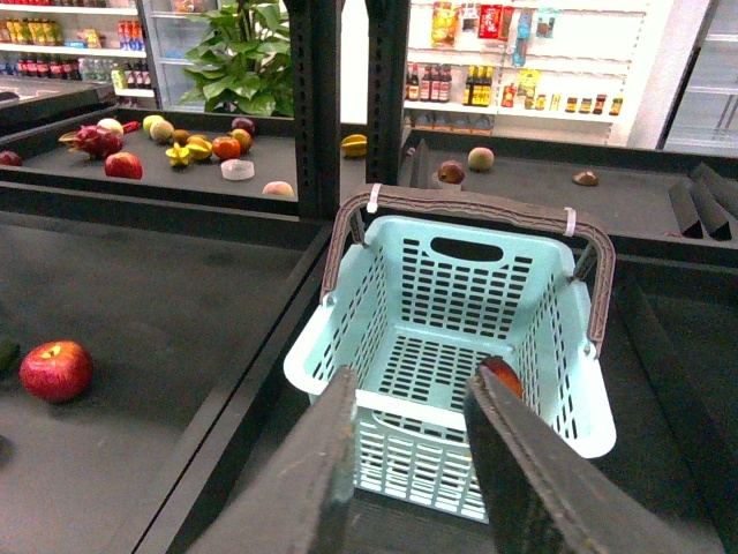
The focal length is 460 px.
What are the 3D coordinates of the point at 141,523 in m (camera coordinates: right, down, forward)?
(-0.210, 0.222, 0.421)

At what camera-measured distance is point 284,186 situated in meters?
1.148

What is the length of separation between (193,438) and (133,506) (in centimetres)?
8.4

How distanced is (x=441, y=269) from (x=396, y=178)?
0.301 m

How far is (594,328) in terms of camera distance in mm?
435

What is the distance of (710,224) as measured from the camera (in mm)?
1122

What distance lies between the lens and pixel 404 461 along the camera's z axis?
1.458 ft

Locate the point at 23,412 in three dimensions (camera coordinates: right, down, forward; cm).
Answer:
(-44.4, 16.6, 58.6)

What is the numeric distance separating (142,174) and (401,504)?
118.7cm

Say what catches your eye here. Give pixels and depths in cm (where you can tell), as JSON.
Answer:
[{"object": "red apple", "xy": [55, 371], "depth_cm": 58.0}, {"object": "red mango", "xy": [504, 377]}]

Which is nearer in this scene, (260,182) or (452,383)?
(452,383)

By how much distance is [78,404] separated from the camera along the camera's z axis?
1.968ft

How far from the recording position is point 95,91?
5.667ft

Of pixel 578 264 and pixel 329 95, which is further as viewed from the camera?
pixel 329 95

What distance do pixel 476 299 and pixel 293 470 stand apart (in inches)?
25.94

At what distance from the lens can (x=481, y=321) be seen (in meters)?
0.721

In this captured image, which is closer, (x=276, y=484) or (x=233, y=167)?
(x=276, y=484)

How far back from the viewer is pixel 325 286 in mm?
493
